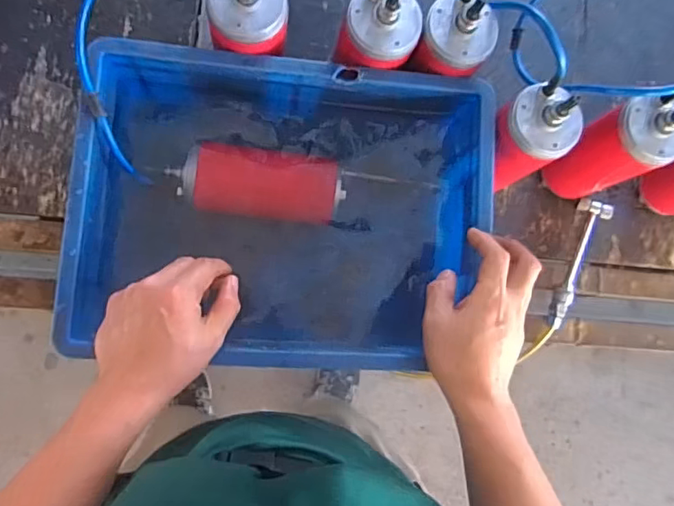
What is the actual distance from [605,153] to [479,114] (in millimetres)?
195

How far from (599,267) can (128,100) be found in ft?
1.982

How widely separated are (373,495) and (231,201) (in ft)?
1.101

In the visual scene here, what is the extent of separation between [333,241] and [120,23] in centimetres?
37.6

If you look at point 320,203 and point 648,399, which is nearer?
point 320,203

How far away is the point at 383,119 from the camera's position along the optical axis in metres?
0.556

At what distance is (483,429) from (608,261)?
0.373 meters

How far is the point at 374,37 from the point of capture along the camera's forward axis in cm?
49.8

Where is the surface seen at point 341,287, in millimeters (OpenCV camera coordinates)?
(5, 37, 553)

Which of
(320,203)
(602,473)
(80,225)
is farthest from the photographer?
(602,473)

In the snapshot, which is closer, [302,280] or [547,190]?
[302,280]

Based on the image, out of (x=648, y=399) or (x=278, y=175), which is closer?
(x=278, y=175)

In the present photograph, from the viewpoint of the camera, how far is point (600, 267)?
68.5 centimetres

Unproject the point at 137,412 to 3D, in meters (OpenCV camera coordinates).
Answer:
(-0.155, 0.124, 0.404)

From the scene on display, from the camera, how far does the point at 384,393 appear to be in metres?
1.366

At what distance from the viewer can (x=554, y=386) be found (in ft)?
4.682

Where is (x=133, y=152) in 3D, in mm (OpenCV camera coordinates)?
(-219, -108, 560)

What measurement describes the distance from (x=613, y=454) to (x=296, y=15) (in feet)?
4.617

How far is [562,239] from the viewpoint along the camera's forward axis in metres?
0.681

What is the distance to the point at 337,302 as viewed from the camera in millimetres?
549

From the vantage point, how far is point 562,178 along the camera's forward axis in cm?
67.0

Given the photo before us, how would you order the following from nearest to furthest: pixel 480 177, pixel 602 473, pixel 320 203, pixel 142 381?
pixel 142 381 → pixel 480 177 → pixel 320 203 → pixel 602 473

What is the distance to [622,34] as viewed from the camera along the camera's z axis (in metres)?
0.731
